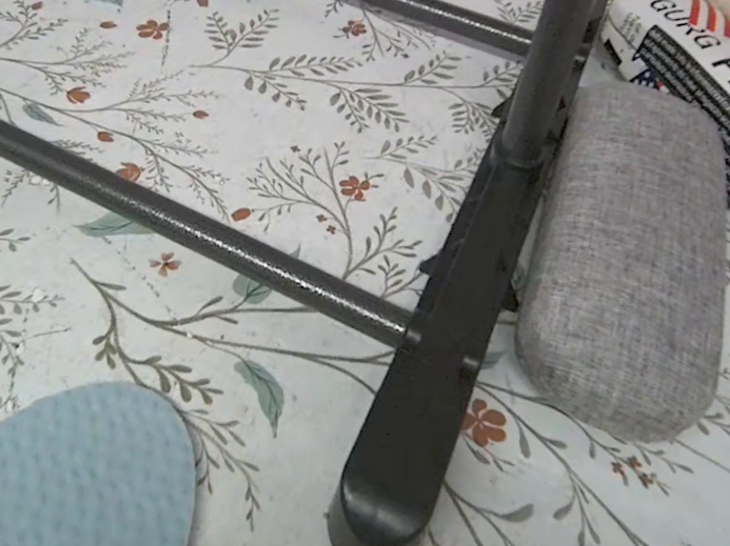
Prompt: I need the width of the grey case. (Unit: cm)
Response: ~6.3 centimetres

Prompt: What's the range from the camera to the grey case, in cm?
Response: ~22.8 centimetres

